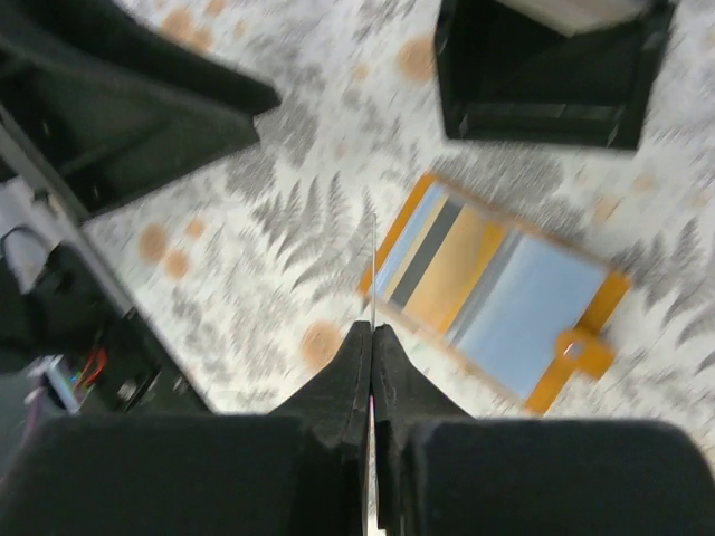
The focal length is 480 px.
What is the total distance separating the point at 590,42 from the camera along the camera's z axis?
1.036 feet

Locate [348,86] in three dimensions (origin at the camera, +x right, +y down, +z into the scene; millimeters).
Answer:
(-8, -149, 399)

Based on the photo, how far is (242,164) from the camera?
0.439m

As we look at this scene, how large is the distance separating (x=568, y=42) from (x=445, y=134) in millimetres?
105

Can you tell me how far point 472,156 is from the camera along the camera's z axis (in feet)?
1.135

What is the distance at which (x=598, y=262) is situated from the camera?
0.297m

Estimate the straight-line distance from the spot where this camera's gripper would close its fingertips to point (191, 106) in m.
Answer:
0.125

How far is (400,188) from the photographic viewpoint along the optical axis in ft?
1.210

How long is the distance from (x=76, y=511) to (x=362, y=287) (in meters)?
0.343

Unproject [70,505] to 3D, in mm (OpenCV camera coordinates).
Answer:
(-18, 15, 31)

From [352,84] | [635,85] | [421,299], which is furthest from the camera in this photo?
[352,84]

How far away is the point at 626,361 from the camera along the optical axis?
28.8 centimetres

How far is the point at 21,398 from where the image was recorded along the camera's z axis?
536mm

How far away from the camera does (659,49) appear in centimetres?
25.5

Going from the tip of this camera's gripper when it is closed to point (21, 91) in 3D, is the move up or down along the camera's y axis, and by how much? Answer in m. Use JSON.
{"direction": "up", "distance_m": 0.090}

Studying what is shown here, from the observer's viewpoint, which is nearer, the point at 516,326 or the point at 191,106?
the point at 191,106

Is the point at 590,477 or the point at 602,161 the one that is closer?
the point at 590,477

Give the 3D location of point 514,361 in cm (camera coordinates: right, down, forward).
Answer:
(10.1, 6.0, 30.7)

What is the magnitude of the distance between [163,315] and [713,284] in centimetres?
43.6

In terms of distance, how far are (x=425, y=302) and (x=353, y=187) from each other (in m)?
0.111

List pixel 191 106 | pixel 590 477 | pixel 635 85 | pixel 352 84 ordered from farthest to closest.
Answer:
1. pixel 352 84
2. pixel 635 85
3. pixel 191 106
4. pixel 590 477

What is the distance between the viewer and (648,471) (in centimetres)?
3.1

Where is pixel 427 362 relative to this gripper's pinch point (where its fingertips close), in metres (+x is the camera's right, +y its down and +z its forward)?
(0.045, 0.048, 0.196)

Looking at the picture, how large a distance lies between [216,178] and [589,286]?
33.1 cm

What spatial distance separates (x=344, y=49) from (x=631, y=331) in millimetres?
308

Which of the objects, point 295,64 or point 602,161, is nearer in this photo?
point 602,161

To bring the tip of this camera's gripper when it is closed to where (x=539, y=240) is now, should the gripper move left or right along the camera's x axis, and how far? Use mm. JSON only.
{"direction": "right", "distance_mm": 115}
